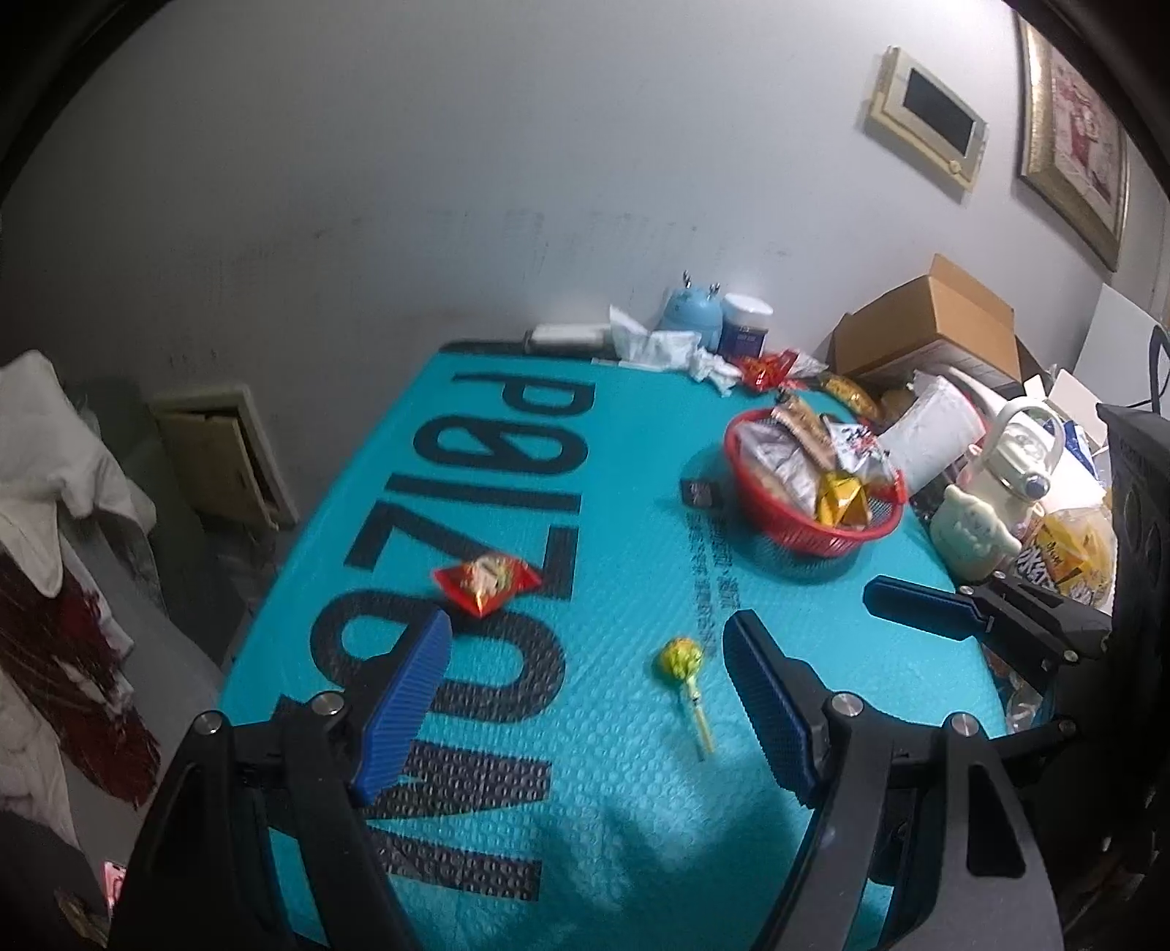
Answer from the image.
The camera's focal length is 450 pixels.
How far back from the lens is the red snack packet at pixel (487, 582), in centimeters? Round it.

About 27 centimeters.

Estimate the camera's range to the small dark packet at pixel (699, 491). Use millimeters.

About 405 millimeters.

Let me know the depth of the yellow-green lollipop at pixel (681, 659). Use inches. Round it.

About 10 inches.

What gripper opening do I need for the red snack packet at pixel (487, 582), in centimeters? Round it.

About 4 centimeters.

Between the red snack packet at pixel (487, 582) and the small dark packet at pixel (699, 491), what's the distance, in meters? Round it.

About 0.22 meters.

